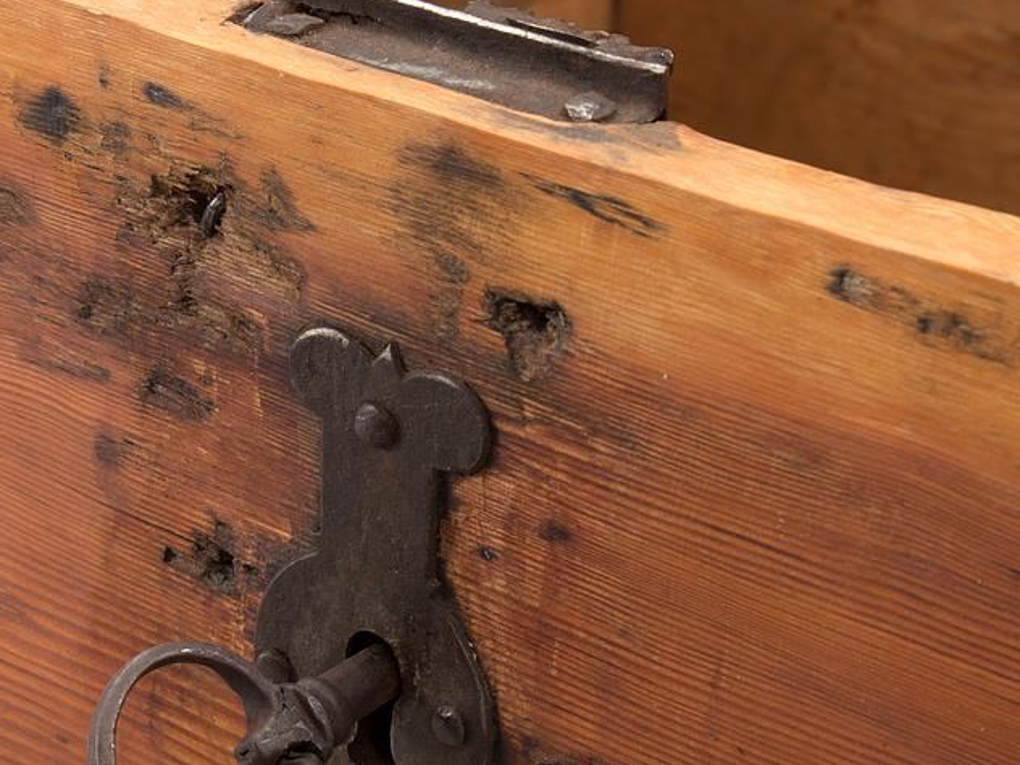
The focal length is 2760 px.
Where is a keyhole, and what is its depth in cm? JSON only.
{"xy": [373, 725], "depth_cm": 60.1}
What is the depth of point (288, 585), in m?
0.594
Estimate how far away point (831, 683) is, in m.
0.522
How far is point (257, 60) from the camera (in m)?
0.543
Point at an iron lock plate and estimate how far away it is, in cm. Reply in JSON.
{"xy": [351, 652], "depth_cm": 58.9}
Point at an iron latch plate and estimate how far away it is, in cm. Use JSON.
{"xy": [472, 49], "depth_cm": 55.6}
